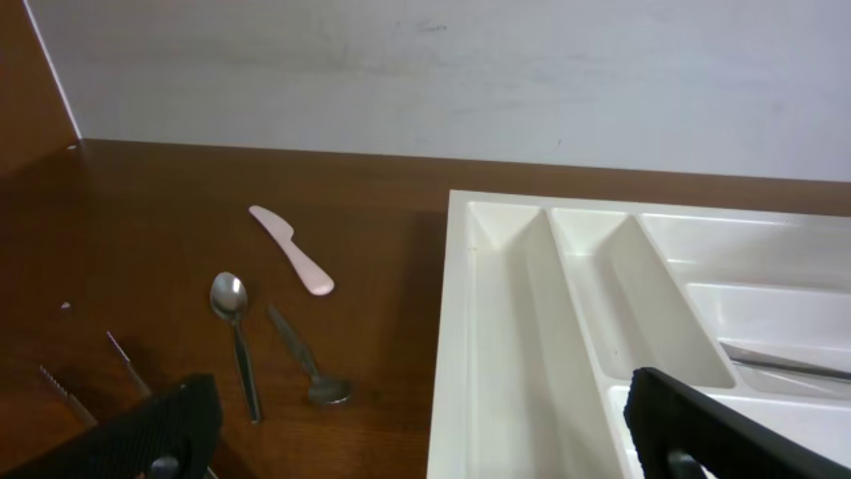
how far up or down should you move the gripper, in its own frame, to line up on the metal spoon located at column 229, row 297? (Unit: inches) down by 4.8 in
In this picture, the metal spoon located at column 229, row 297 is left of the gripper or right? left
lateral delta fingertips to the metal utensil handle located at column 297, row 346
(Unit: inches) left by 3.8 in
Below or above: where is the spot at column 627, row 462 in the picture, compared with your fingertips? below
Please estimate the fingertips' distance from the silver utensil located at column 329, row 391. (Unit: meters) 0.215 m
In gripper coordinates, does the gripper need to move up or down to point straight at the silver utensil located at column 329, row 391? down
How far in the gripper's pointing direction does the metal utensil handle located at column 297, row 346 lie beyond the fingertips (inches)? 7.2 in
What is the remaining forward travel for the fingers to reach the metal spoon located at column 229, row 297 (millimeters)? 220 mm
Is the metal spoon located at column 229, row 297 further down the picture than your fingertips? no
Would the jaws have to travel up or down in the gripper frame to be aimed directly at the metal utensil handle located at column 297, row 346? down
